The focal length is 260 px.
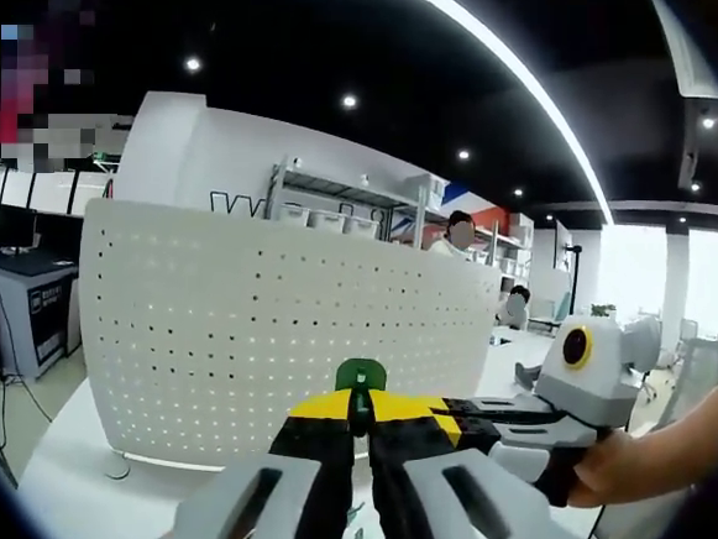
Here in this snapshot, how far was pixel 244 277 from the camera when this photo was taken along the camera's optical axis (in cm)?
27.5

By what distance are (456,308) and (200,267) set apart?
0.401 meters

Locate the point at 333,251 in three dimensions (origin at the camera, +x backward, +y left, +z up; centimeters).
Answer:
(-32.2, 3.2, 2.2)

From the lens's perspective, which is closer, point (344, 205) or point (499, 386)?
point (499, 386)

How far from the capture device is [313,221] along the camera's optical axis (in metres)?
2.268

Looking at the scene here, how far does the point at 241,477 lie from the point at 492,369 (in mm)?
1074

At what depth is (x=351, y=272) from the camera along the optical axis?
13.23 inches

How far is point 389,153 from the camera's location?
127.16 inches

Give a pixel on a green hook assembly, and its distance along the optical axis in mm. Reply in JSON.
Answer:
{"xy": [359, 376], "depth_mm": 116}

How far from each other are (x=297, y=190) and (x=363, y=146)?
1.076m

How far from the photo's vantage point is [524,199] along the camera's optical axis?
4.134 meters

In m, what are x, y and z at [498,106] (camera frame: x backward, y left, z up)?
(-2.104, -1.499, 1.732)

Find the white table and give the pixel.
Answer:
(59,491)

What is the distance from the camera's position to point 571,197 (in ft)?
11.595

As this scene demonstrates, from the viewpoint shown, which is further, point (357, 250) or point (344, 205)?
point (344, 205)

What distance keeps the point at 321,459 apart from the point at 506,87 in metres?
2.894

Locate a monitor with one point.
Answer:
(14, 228)

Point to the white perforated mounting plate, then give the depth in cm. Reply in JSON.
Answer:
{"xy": [276, 336], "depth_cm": 29.8}

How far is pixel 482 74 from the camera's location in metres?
1.722

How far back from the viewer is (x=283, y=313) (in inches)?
11.82

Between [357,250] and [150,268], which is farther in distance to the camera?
[357,250]
